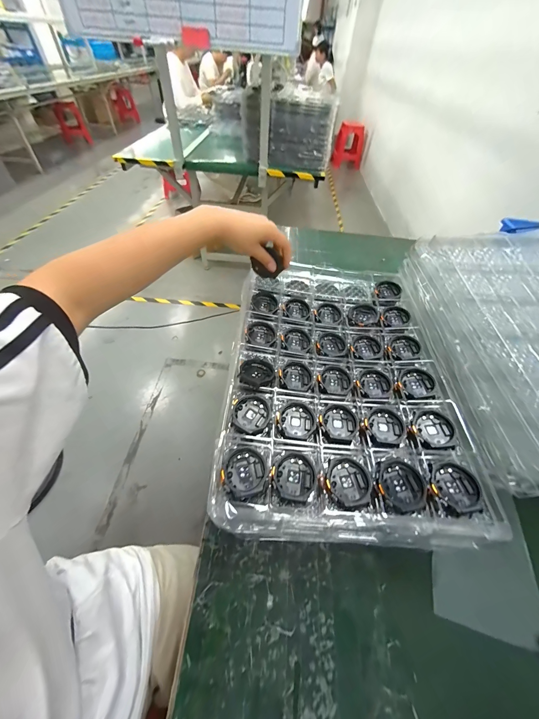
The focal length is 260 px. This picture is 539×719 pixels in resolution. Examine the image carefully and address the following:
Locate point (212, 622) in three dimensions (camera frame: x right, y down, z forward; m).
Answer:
(-0.063, 0.291, 0.283)

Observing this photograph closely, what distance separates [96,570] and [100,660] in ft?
0.342

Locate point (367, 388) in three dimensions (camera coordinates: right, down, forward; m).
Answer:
(0.144, 0.043, 0.376)

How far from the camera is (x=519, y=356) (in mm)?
328

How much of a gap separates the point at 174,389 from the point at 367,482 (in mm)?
1204

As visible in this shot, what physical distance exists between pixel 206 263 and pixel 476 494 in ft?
6.820

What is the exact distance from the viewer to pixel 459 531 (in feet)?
0.845

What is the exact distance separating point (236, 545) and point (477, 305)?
474 millimetres

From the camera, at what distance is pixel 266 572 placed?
312 mm

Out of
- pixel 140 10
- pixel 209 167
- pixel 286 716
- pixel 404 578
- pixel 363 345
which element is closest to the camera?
pixel 286 716

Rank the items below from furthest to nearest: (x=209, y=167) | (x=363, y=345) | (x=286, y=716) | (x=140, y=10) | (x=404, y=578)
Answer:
(x=209, y=167) → (x=140, y=10) → (x=363, y=345) → (x=404, y=578) → (x=286, y=716)

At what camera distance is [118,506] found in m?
0.985

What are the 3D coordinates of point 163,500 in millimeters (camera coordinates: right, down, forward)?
(-439, 584, 1058)

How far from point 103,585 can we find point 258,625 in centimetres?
25.5

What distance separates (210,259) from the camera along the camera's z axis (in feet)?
6.565

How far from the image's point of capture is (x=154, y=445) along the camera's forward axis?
1155 millimetres

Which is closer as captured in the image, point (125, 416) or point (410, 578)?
point (410, 578)

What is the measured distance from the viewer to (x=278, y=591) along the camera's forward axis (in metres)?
0.302

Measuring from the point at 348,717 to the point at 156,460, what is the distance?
40.94 inches

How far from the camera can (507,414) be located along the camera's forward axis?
32.4 centimetres

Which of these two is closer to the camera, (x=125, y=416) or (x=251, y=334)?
(x=251, y=334)

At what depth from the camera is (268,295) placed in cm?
46.0
